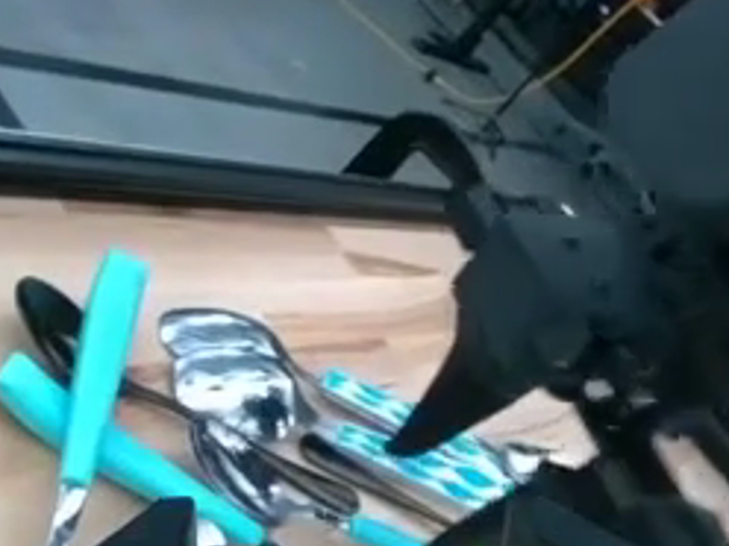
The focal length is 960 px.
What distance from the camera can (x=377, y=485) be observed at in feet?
1.405

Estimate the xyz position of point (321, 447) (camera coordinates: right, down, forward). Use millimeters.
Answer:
(-20, 78, 418)

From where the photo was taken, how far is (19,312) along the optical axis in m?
0.350

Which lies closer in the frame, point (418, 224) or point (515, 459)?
point (515, 459)

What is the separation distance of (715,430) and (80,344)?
22.91 inches

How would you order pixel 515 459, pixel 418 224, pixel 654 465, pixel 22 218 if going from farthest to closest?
pixel 418 224
pixel 515 459
pixel 22 218
pixel 654 465

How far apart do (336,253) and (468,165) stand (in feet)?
0.682

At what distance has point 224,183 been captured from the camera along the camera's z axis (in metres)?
0.509

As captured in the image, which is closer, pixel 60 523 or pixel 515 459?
pixel 60 523

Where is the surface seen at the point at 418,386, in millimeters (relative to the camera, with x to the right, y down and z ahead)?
(28, 63, 525)

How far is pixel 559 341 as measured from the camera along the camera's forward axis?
28.2 cm

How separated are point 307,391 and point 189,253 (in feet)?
0.292

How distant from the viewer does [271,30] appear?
3.558 m

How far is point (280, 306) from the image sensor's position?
1.596 ft

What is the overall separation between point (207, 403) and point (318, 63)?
11.005 ft

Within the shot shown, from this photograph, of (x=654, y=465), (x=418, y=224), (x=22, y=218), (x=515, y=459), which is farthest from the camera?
(x=418, y=224)

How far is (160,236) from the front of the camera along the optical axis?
0.458m

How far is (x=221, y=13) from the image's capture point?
11.040 ft

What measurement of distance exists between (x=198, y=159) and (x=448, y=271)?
0.228m

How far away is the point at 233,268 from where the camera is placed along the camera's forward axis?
0.481 m

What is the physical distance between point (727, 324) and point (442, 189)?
1.434ft

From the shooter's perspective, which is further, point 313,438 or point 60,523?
point 313,438

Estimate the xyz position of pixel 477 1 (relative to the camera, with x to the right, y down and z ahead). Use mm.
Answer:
(570, -1408, 5250)
